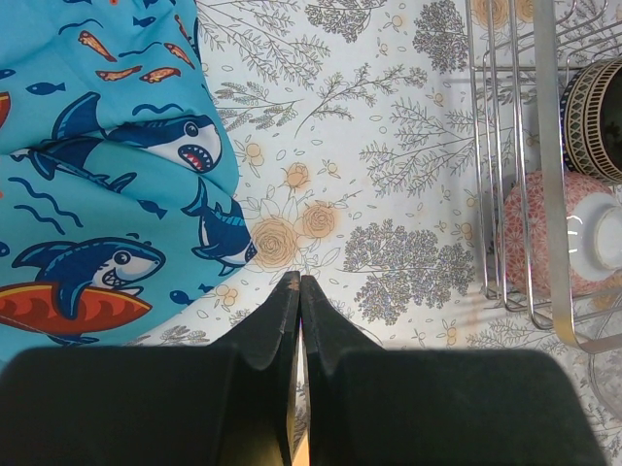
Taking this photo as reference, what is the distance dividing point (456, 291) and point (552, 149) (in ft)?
0.51

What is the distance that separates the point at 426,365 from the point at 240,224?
0.23m

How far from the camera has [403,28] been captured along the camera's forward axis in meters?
0.31

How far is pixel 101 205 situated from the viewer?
20.1 cm

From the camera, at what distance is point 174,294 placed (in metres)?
0.25

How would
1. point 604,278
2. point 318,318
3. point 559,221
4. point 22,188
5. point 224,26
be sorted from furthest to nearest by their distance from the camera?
point 604,278 > point 224,26 > point 559,221 > point 22,188 > point 318,318

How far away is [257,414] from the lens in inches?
1.95

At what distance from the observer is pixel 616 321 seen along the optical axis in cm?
40.9

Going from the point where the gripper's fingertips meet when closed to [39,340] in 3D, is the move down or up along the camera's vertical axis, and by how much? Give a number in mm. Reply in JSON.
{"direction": "down", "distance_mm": 38}

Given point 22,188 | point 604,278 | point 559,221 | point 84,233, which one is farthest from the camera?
point 604,278

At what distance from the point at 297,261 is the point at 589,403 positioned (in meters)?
0.37

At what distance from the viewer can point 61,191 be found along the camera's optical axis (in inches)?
7.49

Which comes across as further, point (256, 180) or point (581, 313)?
point (581, 313)

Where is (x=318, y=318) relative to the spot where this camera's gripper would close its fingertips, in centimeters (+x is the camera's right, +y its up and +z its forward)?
(0.5, -0.3, -5.3)

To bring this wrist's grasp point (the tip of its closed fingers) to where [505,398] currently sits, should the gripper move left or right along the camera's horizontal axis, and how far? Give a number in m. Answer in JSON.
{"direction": "right", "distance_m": 0.018}

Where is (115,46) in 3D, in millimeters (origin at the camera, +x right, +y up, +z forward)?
(-111, 112, 222)

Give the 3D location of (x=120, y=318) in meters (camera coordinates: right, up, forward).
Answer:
(-0.112, -0.051, 0.233)

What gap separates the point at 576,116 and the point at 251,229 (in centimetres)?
28.4

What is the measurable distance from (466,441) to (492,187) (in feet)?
1.09

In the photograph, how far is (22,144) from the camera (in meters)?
0.20

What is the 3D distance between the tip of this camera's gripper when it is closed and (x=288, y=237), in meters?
0.15

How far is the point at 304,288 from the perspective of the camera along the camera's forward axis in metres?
0.12

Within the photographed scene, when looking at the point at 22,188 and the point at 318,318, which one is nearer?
the point at 318,318

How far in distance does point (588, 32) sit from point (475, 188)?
0.665ft

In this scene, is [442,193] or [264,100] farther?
[442,193]

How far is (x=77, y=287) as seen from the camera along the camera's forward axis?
0.21 meters

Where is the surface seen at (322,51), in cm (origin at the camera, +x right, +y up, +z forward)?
(1.5, 14.4, 29.5)
